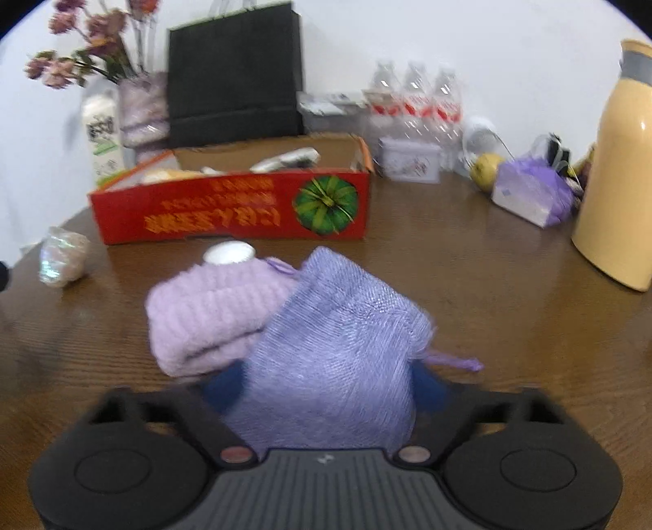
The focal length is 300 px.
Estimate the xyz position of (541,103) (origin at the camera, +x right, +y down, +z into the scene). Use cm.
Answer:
(48.4, -43.1, 45.1)

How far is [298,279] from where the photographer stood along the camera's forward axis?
159 millimetres

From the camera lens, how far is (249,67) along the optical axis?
39.3 cm

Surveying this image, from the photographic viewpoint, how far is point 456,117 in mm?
473

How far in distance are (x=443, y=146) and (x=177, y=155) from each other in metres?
0.50

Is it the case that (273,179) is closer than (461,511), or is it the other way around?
(461,511)

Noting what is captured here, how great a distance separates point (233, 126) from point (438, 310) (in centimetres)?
46.6

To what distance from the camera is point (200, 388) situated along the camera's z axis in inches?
3.66

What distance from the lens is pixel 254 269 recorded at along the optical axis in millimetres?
174

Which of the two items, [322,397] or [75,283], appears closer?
[322,397]

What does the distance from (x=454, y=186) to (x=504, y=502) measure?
51.7 cm

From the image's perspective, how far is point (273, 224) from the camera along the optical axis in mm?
284

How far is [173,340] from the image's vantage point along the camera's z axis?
0.14m

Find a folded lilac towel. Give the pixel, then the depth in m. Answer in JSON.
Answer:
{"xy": [212, 318], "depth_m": 0.149}

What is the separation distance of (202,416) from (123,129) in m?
0.63

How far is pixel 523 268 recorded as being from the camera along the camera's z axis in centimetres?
25.7

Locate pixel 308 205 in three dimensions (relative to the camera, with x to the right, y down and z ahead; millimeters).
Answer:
(-17, -82, 270)

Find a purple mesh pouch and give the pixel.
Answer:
(338, 347)

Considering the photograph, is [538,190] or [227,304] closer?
[227,304]
